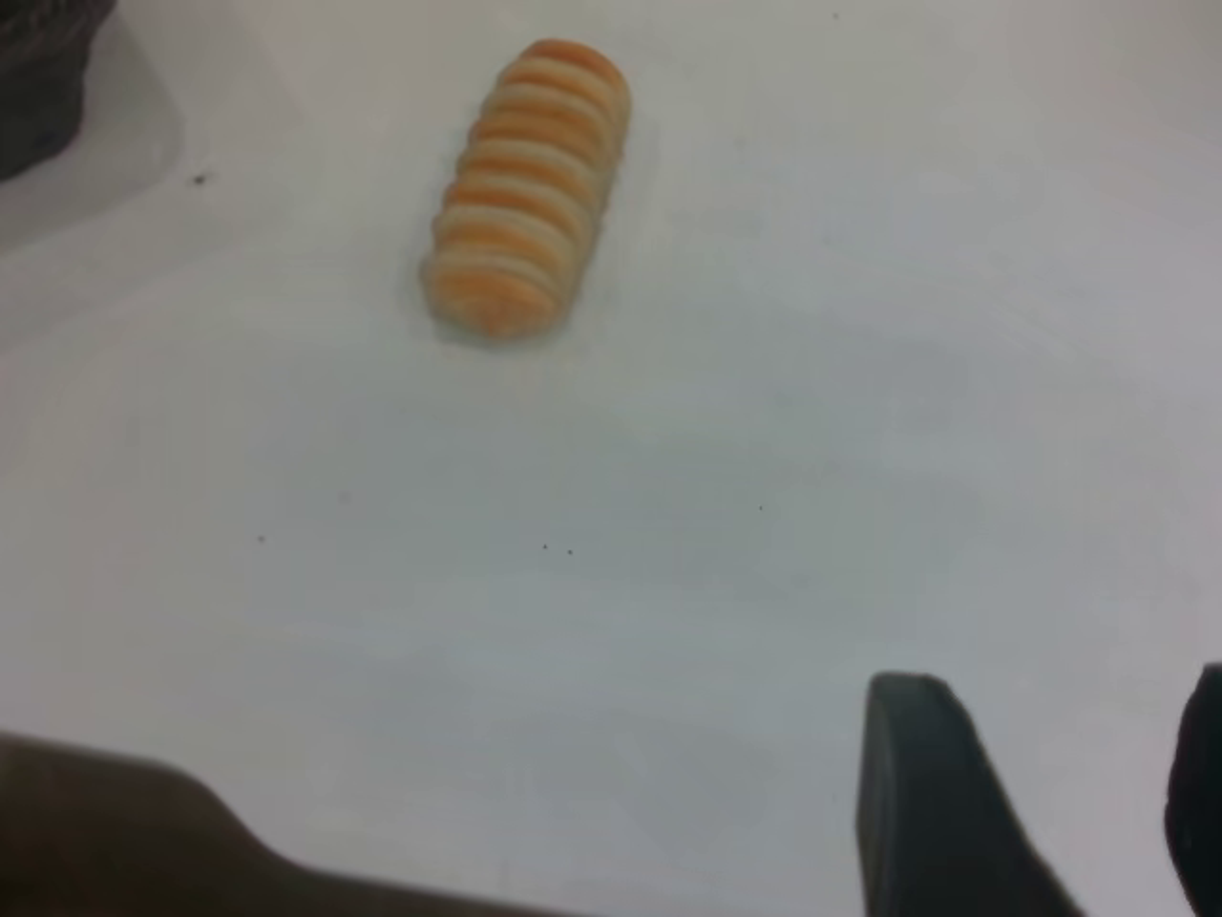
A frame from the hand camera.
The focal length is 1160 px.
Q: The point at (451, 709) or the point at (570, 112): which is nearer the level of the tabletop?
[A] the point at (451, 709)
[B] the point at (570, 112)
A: [A]
